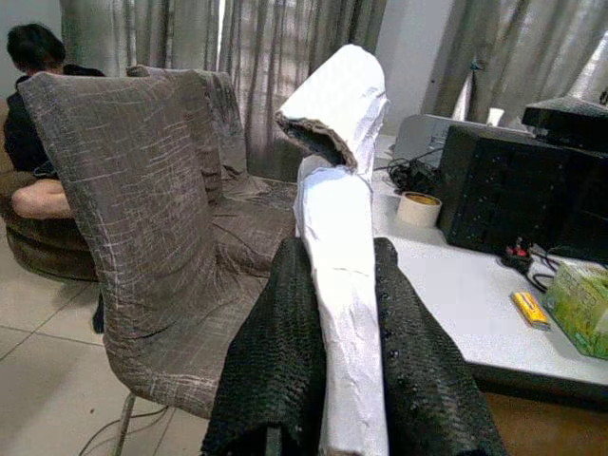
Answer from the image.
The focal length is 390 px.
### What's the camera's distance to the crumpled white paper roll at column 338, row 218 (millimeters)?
Estimated at 75 mm.

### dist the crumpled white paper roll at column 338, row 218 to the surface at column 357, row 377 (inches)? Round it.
They're about 1 in apart.

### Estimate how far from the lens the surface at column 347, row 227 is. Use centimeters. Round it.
Estimated at 7 cm.

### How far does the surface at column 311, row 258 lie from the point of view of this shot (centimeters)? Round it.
About 7 cm.

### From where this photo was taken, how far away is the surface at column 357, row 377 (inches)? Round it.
About 2 in.

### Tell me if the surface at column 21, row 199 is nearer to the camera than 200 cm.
Yes

